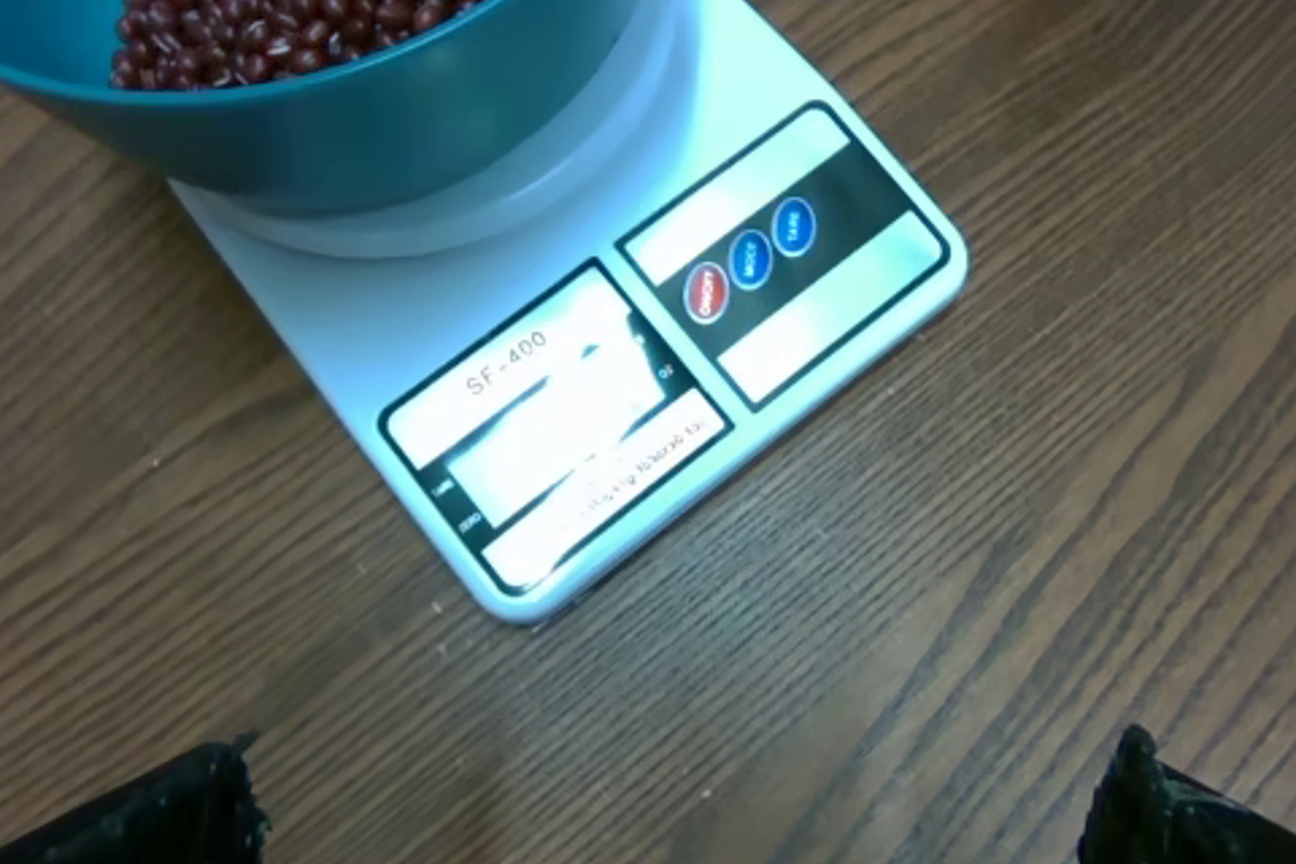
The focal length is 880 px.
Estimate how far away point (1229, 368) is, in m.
0.23
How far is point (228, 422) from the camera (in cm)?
23.3
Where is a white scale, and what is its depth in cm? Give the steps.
Pixel: (571, 330)
Opposite edges: (342, 418), (808, 68)
Size in the image = √((808 − 342)² + (418 − 68)²) = 583 px
Real size ≈ 15.0 cm
Distance = focal length × real size / size in the image = 880 × 15.0 / 583 = 22.6 cm
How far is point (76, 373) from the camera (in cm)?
23.8
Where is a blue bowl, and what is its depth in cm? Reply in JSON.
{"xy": [338, 141], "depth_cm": 15.8}
